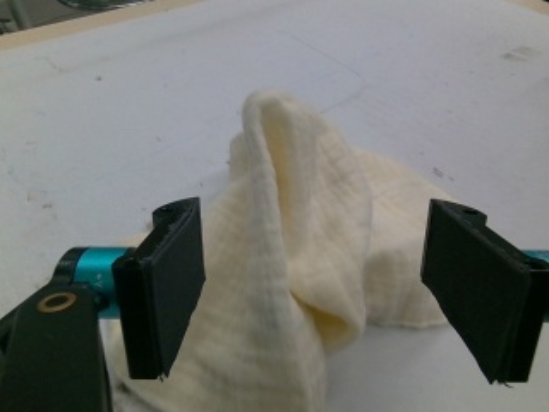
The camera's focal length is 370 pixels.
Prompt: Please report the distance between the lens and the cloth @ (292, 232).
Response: 0.151 m

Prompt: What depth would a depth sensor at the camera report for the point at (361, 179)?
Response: 0.168 m

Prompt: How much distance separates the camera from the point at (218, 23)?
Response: 0.404 m

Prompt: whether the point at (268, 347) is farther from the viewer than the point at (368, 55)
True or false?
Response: false

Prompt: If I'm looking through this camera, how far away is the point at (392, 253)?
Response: 0.171 m

